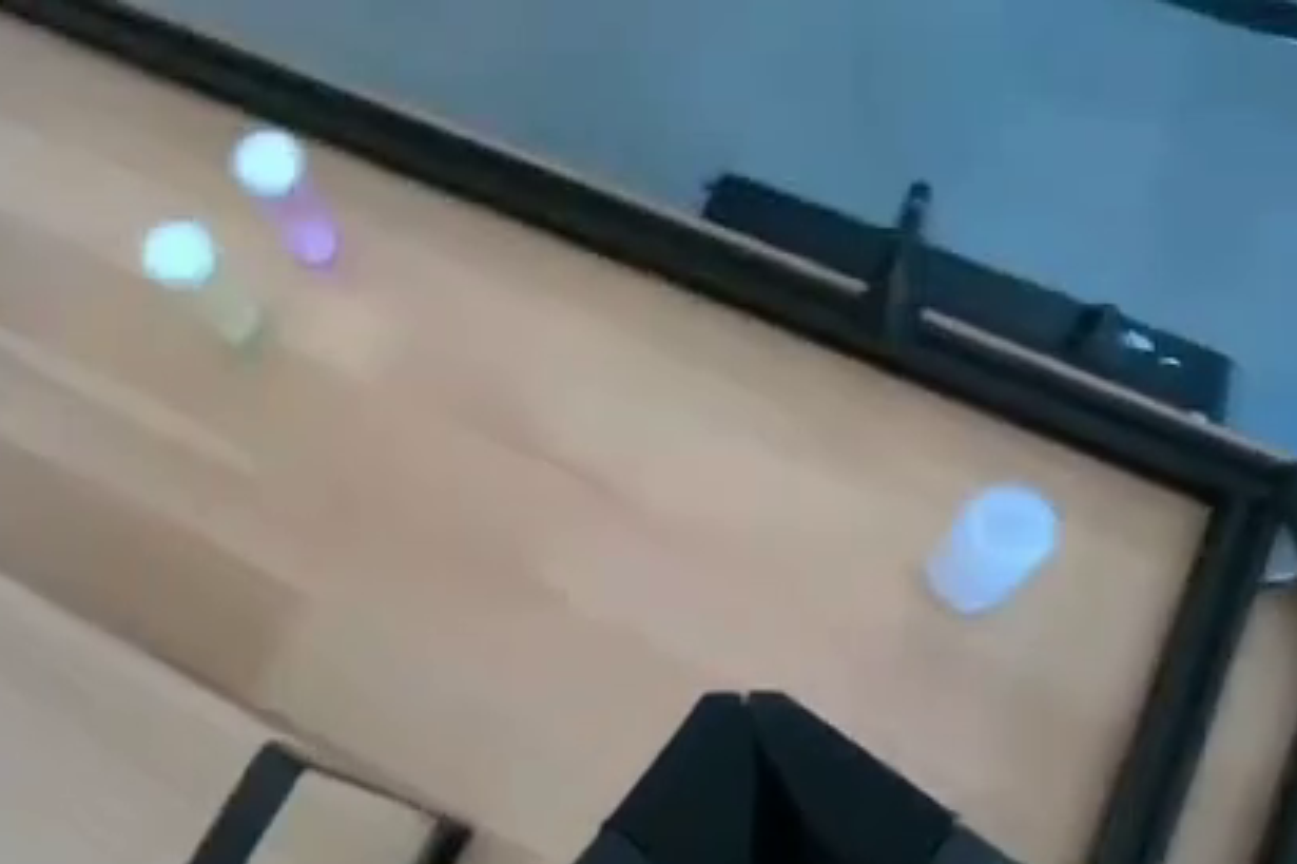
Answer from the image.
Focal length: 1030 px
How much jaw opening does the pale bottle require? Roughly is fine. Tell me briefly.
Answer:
The span of the pale bottle from edge to edge is 0.03 m.
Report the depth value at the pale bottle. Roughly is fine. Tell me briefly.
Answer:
In this image, the depth of the pale bottle is roughly 0.36 m.
